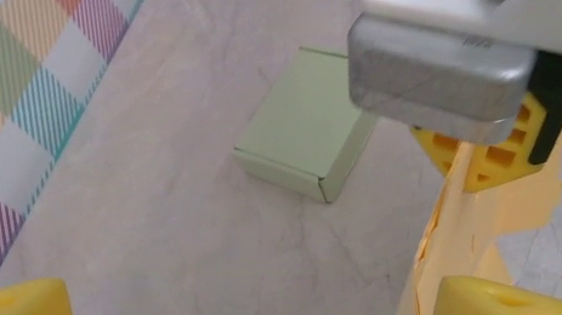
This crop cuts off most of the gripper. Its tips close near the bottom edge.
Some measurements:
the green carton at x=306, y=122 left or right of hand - right
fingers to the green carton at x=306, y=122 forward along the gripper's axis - 35 cm
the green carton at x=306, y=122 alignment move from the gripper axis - right 6 cm, down 13 cm
